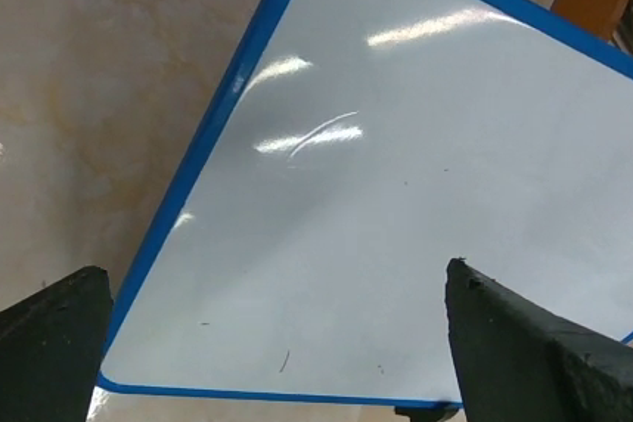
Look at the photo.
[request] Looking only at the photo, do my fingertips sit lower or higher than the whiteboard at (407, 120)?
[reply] Lower.
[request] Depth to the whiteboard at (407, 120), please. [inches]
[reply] 7.2 inches.
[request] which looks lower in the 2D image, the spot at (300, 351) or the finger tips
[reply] The spot at (300, 351).
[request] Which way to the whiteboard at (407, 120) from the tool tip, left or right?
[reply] Right.
